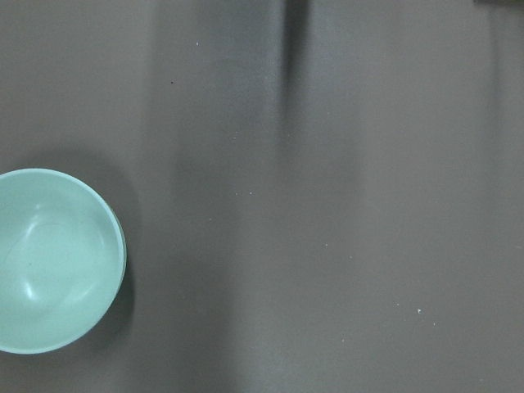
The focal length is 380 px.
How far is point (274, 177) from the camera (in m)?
0.343
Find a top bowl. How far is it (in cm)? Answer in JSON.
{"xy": [62, 243], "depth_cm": 32.8}
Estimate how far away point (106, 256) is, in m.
0.324
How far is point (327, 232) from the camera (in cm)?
34.0
